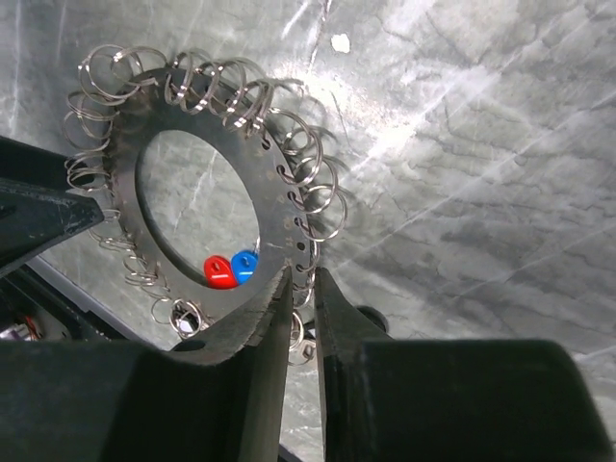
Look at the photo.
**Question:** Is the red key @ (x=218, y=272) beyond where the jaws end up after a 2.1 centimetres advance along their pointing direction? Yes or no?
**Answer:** yes

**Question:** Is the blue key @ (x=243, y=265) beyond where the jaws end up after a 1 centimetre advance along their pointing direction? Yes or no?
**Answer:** yes

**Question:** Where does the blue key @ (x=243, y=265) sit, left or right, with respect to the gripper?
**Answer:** Hmm, left.

